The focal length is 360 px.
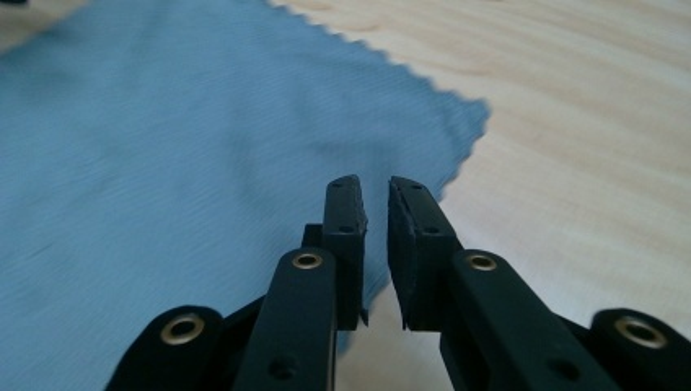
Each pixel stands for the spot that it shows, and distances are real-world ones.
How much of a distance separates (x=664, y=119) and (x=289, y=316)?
0.19m

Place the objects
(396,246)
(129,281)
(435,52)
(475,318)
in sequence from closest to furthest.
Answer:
1. (475,318)
2. (396,246)
3. (129,281)
4. (435,52)

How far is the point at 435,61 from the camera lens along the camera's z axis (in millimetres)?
180

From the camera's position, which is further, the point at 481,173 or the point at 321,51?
the point at 321,51

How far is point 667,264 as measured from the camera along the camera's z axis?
125 millimetres

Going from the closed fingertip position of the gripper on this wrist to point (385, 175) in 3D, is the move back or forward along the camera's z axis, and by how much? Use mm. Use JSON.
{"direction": "forward", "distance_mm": 34}

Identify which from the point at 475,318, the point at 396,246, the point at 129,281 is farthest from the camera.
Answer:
the point at 129,281

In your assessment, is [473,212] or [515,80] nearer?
[473,212]

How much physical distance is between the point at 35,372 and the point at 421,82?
0.614 ft

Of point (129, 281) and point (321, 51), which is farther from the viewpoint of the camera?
point (321, 51)

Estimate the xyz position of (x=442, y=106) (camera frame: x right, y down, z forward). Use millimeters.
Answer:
(45, -41, 165)

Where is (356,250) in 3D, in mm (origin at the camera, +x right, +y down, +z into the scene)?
(2, 12, 77)

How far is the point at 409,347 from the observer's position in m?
0.11

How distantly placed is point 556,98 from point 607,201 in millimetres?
55

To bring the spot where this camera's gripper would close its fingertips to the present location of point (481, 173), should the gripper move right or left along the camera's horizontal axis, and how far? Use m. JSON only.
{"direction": "right", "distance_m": 0.048}

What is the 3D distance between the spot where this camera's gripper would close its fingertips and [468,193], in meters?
0.05

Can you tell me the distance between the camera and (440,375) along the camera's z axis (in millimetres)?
110

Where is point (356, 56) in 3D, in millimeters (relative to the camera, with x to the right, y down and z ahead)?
(6, -72, 184)

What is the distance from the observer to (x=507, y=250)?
0.13m

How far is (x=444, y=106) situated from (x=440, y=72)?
0.075 ft

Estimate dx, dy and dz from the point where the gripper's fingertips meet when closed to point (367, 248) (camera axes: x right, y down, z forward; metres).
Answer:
(-0.001, 0.011, 0.005)

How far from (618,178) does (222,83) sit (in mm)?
183

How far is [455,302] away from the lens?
70mm

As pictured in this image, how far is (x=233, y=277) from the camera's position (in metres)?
0.13

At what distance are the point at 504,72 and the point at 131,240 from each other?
0.18 metres

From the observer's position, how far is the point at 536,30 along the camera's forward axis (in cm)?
19.0

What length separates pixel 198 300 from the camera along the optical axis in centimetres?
12.4
